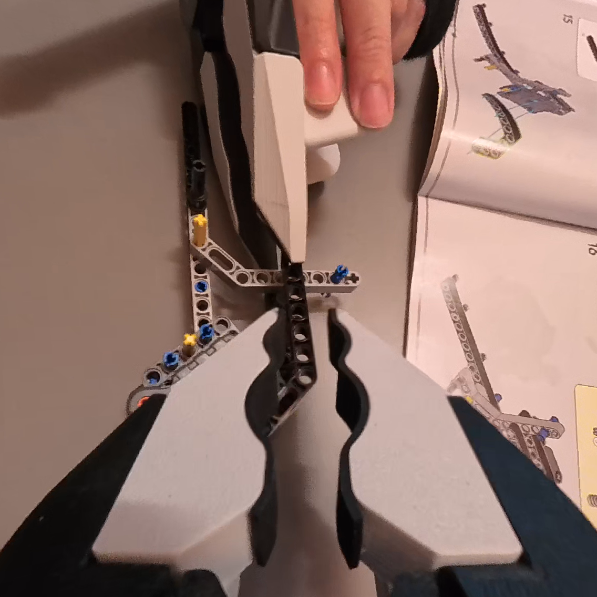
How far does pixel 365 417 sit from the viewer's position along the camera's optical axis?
8.5 cm

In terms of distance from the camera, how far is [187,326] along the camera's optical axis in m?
0.193

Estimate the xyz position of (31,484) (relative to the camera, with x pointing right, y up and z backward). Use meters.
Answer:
(-0.105, -0.075, -0.161)

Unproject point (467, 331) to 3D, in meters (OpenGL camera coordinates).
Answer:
(0.083, -0.019, -0.203)

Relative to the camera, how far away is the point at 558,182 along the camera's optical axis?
0.214m

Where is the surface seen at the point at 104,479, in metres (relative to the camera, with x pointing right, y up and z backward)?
(-0.034, -0.032, -0.071)

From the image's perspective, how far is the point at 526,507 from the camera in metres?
0.065

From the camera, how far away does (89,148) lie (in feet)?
0.738

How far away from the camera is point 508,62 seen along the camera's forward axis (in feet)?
0.885

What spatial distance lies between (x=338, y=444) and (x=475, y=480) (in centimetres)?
11.3

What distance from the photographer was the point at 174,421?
0.277ft

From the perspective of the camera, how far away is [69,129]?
22.8 cm

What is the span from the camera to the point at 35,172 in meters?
0.217
